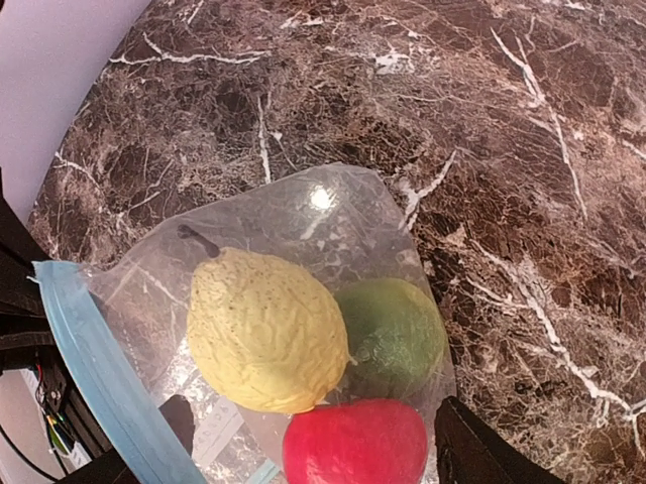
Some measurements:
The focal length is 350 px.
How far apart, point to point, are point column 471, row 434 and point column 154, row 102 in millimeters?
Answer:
400 millimetres
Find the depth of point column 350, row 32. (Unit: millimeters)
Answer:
266 millimetres
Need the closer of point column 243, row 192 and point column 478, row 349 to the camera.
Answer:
point column 478, row 349
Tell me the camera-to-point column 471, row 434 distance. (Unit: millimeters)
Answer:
70 millimetres
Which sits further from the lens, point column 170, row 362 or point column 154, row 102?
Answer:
point column 154, row 102
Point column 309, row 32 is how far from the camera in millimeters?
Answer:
281 millimetres
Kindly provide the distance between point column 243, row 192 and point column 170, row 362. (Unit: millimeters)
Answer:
160 millimetres
